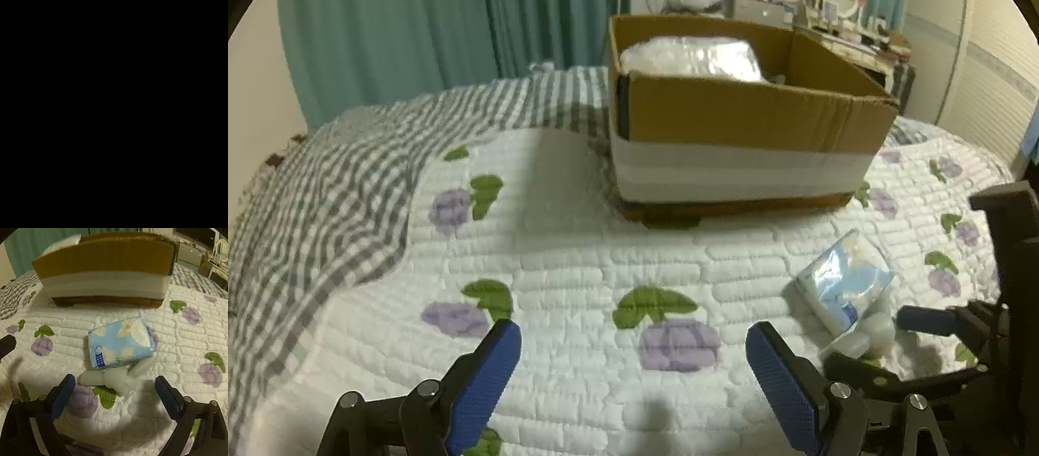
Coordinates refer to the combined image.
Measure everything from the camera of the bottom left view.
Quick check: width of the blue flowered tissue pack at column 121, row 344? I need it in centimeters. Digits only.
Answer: 7.1
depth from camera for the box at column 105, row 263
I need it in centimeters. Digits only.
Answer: 9.9
